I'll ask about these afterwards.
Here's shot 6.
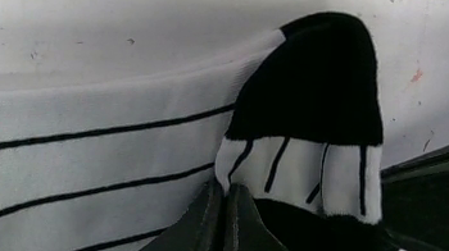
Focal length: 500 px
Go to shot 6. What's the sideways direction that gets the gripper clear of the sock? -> left
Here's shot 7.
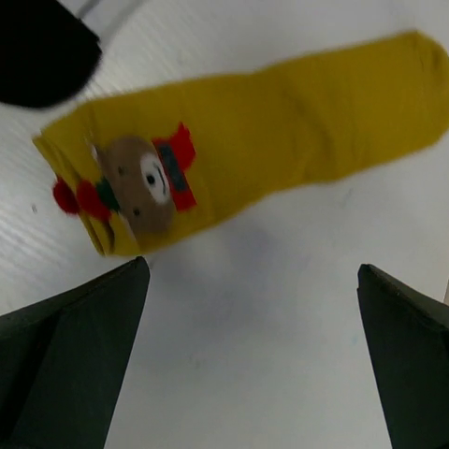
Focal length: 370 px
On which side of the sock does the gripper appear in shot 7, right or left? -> right
